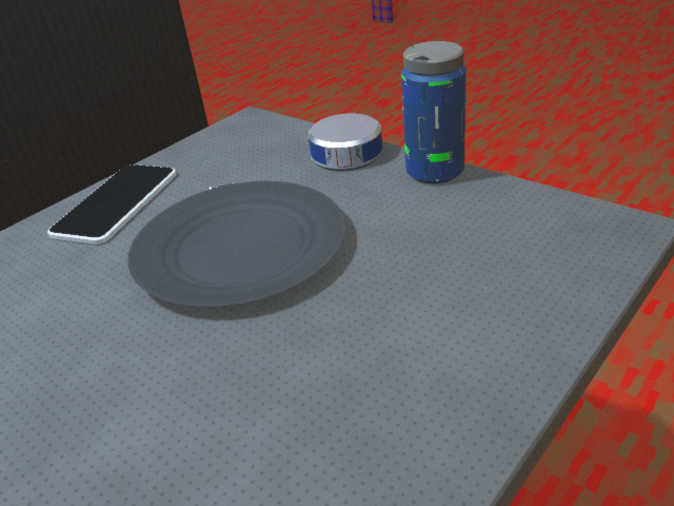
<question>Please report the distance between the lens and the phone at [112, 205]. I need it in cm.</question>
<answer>The camera is 68.5 cm from the phone at [112, 205].</answer>
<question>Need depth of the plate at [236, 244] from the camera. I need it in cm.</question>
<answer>Around 60.6 cm.</answer>
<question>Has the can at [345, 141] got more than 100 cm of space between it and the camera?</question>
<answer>no</answer>
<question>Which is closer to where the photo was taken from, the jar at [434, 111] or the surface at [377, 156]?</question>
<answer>Looks like the jar at [434, 111].</answer>
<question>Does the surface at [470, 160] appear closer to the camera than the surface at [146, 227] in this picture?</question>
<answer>no</answer>
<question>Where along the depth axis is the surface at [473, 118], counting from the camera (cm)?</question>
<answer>254.7 cm or so.</answer>
